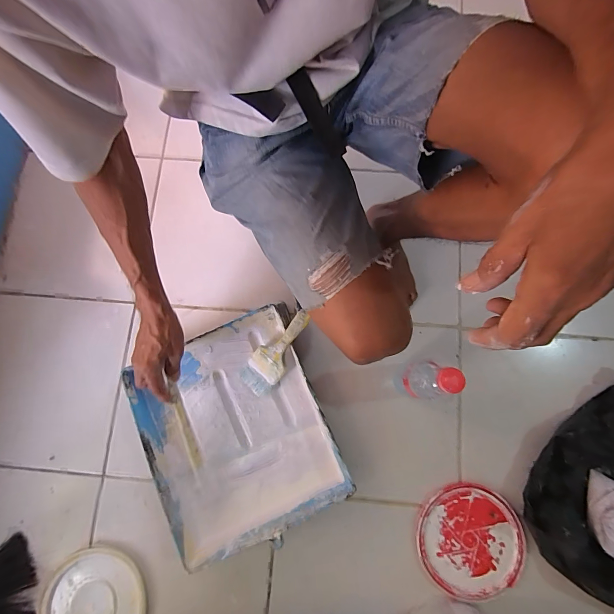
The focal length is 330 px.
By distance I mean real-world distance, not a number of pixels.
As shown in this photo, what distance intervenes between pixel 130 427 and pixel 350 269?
0.523 meters

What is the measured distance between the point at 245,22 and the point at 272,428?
1.811ft

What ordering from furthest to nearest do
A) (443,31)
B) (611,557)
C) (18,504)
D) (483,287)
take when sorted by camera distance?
(18,504) > (611,557) > (443,31) > (483,287)

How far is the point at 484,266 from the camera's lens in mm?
216

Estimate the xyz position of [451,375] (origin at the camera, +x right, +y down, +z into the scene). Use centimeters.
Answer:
(18.0, 8.4, 40.5)

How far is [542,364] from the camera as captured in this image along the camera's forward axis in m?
0.613

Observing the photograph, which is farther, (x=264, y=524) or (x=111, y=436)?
(x=111, y=436)

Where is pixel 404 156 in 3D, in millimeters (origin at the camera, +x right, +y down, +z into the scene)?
(120, -183, 401)

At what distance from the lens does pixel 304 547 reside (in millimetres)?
611

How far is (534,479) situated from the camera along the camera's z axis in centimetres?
54.1

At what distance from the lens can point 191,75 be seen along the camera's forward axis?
30.2 cm

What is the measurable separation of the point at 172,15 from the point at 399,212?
36.8cm

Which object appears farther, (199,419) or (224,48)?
(199,419)

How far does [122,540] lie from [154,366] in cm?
35.8

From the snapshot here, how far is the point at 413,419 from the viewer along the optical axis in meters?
0.599

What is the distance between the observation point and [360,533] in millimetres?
620

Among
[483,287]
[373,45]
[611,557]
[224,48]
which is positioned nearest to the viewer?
[483,287]

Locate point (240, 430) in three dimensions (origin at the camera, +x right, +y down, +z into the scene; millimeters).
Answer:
(-116, 218, 597)

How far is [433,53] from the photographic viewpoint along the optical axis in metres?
0.316

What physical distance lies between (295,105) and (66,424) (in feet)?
2.220

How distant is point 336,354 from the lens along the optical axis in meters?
0.626

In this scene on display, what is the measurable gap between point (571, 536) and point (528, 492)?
2.88 inches

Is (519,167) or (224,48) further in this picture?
(224,48)
